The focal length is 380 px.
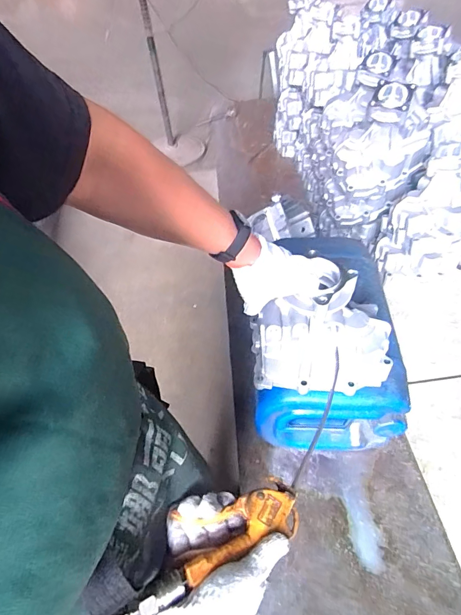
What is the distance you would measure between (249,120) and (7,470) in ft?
6.57

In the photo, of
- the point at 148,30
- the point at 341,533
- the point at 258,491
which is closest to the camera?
the point at 258,491

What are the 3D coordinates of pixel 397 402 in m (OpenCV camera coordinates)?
(0.284, 0.163, 0.629)

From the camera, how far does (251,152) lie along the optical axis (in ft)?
5.57

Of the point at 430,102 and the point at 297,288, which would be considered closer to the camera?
the point at 297,288

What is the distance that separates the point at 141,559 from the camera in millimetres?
289

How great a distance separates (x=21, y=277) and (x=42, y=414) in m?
0.06

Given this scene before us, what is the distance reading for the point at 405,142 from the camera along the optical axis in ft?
3.13

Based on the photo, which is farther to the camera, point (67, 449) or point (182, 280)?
point (182, 280)

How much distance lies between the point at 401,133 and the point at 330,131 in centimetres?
26.4

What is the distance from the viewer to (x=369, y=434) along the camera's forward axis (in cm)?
72.8

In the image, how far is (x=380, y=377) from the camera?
0.62m

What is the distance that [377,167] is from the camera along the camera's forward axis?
3.244 feet

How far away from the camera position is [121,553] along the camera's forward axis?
0.860 ft

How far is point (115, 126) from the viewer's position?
33.4cm

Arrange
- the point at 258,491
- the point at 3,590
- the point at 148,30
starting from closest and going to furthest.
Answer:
1. the point at 3,590
2. the point at 258,491
3. the point at 148,30

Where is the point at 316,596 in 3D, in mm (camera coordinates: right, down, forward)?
(144, 483, 602)

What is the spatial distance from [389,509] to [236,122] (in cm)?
182.9

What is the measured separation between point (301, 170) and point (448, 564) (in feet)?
4.25

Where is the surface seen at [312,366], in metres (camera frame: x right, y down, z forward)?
(0.135, 0.098, 0.614)

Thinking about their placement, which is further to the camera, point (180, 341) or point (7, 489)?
point (180, 341)

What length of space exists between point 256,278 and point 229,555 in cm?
32.2

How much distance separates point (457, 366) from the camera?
0.87 meters
